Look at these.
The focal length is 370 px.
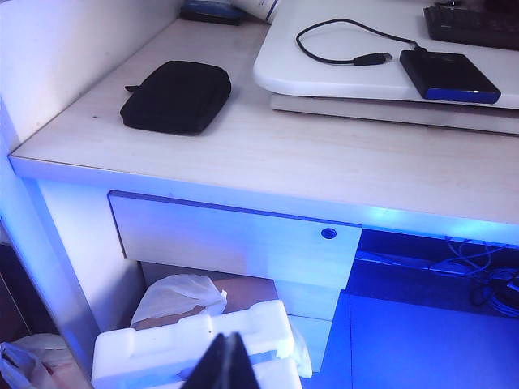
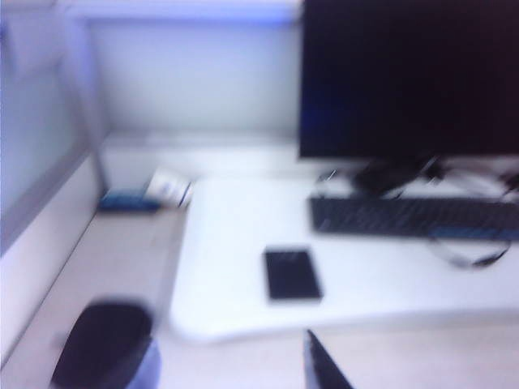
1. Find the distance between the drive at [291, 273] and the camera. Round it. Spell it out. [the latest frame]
Fifty-eight centimetres
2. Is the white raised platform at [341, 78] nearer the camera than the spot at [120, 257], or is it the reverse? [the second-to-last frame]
The white raised platform at [341, 78]
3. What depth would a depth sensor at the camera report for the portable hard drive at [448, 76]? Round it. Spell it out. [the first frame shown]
Forty-one centimetres
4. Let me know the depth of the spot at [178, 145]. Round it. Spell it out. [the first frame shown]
Forty-one centimetres
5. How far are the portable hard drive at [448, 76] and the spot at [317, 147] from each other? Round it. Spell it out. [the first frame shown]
Sixteen centimetres
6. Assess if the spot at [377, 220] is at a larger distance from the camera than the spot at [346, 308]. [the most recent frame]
Yes
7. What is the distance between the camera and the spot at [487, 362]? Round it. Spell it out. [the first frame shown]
One hundred two centimetres
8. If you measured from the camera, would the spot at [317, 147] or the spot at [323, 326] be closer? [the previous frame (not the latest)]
The spot at [317, 147]
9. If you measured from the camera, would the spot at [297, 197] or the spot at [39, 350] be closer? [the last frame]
The spot at [39, 350]
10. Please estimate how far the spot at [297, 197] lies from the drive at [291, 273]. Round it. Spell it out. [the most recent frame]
Twenty-seven centimetres
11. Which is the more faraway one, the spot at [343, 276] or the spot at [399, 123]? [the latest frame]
The spot at [399, 123]
